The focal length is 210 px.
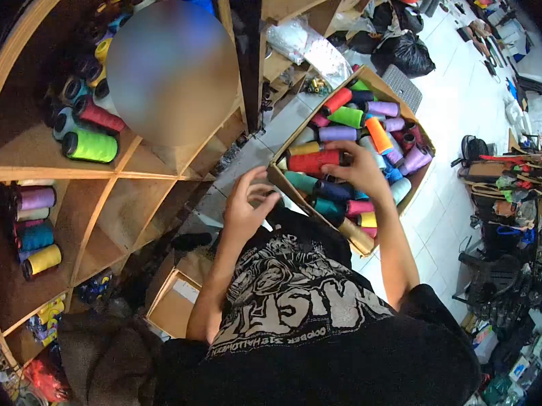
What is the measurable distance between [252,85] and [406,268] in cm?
67.9

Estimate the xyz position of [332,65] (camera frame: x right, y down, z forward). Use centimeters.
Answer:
(23.3, -51.9, 63.2)

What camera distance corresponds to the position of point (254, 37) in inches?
14.01

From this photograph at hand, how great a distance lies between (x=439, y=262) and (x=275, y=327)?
83.60 inches

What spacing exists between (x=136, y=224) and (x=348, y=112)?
75.9 cm

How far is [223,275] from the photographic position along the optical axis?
33.4 cm

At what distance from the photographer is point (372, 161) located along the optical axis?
33.1 cm

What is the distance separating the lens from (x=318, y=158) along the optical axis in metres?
0.376

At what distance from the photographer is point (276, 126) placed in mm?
1232

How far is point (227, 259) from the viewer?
1.096 ft

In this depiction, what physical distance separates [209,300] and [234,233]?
0.130 m

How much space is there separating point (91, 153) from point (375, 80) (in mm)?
706

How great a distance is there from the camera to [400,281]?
308mm

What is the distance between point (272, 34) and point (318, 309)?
78.8 centimetres

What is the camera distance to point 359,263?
0.512 metres

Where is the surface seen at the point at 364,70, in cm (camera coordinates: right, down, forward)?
(28.0, -39.9, 48.7)

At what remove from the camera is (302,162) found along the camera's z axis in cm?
39.2

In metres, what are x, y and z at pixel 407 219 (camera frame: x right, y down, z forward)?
(1.149, 0.135, 1.481)
